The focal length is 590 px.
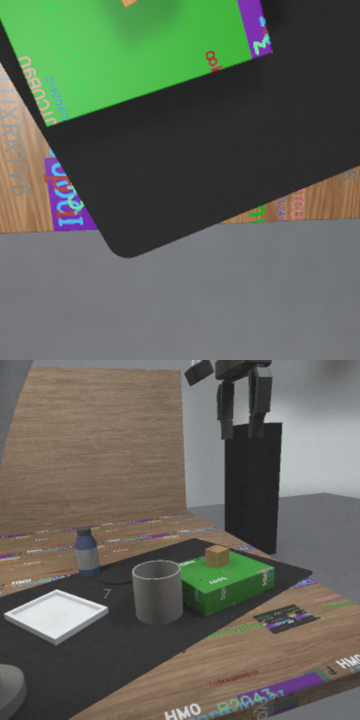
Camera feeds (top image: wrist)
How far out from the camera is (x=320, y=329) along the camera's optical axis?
145.5cm

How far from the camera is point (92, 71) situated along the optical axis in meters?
0.33

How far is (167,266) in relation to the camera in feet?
4.46

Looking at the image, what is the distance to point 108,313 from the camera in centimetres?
140.9

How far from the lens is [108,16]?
31.5cm

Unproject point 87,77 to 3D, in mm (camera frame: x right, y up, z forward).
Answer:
(-52, 57, 328)

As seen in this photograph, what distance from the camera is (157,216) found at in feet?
1.36

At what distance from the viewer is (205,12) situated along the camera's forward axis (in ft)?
1.04

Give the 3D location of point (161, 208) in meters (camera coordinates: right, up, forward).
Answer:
(-0.013, -0.020, 0.412)

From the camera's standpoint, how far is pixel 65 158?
0.39 metres

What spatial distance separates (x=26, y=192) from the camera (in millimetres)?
404
